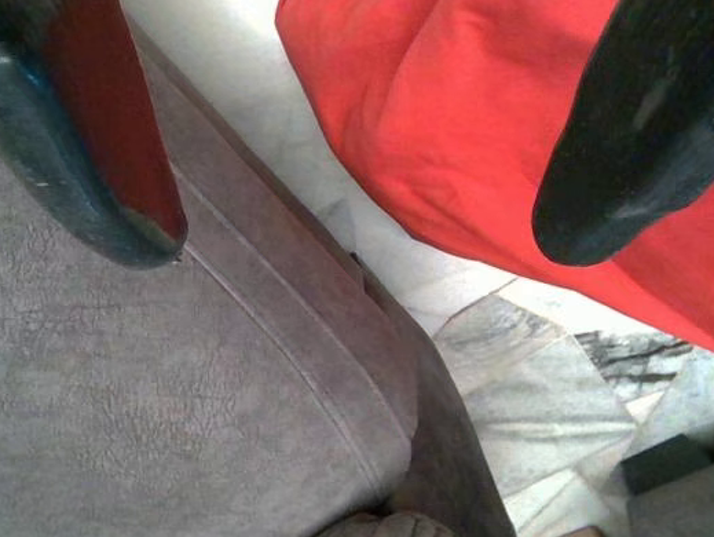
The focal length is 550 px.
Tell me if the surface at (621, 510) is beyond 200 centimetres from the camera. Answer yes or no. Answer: no
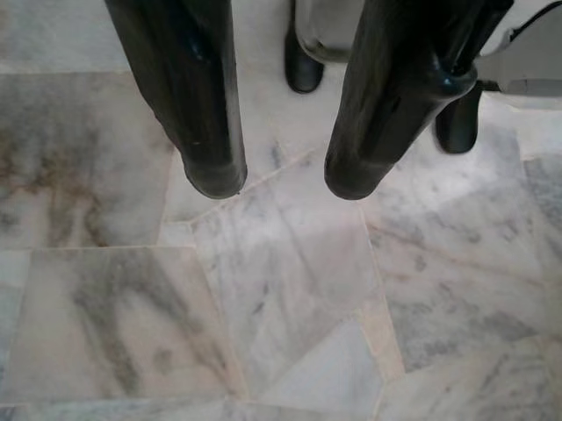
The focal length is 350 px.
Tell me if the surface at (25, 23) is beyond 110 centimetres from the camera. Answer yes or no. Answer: no
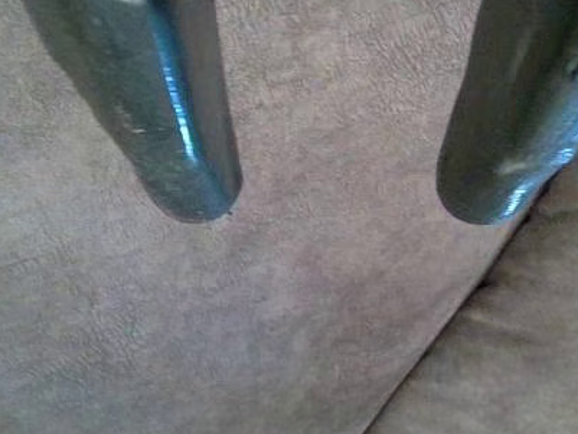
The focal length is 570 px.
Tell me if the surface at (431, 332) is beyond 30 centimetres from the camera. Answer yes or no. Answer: yes
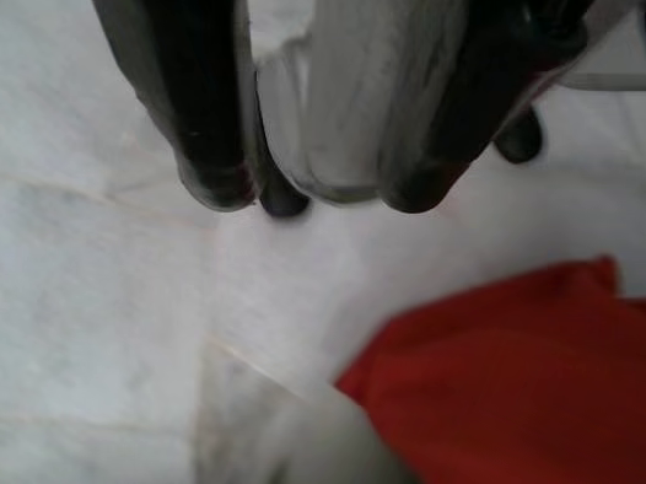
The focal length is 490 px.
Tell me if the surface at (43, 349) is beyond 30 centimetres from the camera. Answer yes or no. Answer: yes
